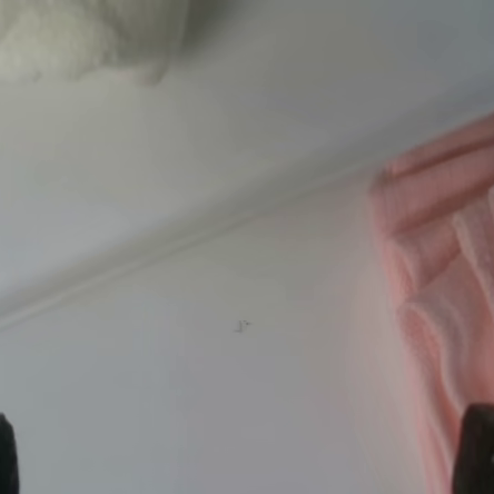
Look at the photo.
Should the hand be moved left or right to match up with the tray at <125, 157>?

Left, as far as I can tell.

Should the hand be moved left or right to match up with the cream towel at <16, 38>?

Left, as far as I can tell.

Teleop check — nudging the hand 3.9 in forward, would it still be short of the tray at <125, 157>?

no

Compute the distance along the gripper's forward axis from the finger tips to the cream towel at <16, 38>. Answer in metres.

Roughly 0.028 m ahead of the tips.

